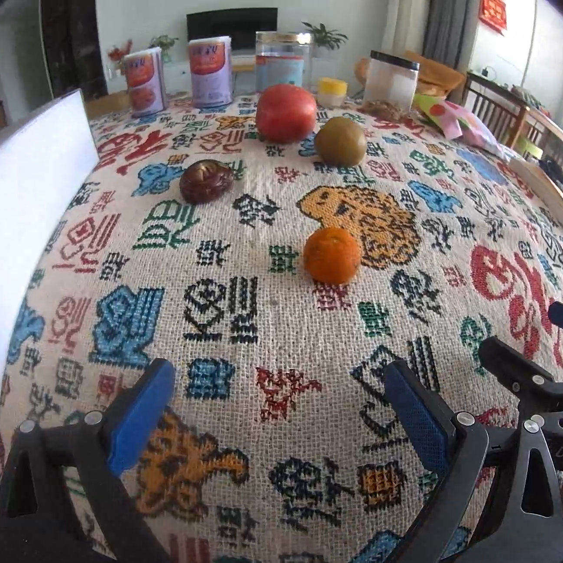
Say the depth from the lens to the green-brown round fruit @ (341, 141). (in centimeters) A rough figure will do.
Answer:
20
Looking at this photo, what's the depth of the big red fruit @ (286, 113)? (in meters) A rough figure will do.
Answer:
0.21
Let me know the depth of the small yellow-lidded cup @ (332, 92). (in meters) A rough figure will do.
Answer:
0.33
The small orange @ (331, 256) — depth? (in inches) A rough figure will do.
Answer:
5
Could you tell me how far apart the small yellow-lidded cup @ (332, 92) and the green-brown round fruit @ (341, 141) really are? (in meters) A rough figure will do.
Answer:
0.23
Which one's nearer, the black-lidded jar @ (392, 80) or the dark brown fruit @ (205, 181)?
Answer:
dark brown fruit
